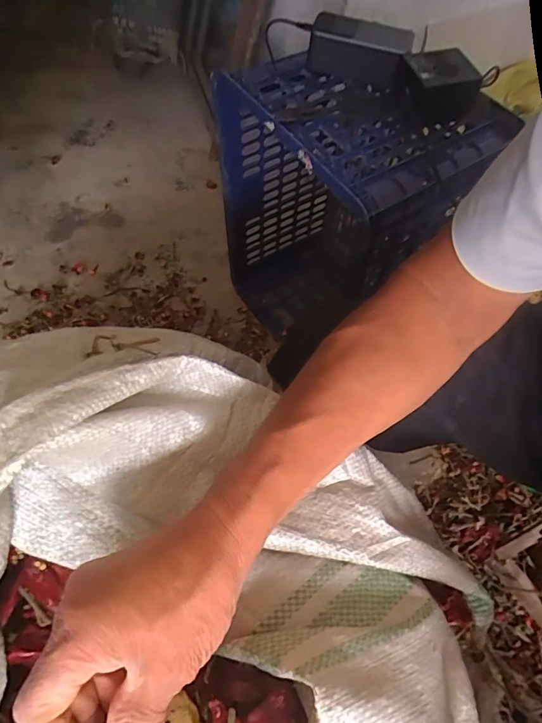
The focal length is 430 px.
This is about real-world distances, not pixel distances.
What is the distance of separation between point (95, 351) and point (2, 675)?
24.6 centimetres

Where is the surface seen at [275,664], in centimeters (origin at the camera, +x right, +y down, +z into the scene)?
(0.2, 17.0, 24.3)

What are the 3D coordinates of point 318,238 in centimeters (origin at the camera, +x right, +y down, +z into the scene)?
(11.1, -28.5, 100.8)

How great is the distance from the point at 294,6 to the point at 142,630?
124.8 centimetres

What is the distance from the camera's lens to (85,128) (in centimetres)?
132.0

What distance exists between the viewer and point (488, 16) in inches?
37.89

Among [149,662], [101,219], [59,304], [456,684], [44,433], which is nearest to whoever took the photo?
[149,662]

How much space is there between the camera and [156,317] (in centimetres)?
93.5

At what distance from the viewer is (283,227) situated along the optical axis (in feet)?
3.079

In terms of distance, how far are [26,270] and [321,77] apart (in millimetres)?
790

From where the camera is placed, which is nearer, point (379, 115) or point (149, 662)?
point (149, 662)

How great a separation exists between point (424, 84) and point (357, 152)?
0.110 metres

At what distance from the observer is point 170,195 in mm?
1171

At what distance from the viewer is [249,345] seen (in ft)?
2.996

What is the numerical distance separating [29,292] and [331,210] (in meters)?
0.704

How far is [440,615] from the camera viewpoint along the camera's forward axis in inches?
11.84

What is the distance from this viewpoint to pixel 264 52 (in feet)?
3.448

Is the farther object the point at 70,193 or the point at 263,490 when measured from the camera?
the point at 70,193

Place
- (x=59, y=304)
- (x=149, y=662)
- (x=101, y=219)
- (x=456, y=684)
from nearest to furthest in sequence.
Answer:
(x=149, y=662)
(x=456, y=684)
(x=59, y=304)
(x=101, y=219)

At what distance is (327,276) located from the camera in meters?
0.991

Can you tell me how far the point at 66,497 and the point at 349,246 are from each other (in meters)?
0.817

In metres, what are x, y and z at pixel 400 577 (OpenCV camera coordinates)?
(0.094, 0.157, 0.315)

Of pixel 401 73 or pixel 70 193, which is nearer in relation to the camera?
pixel 401 73
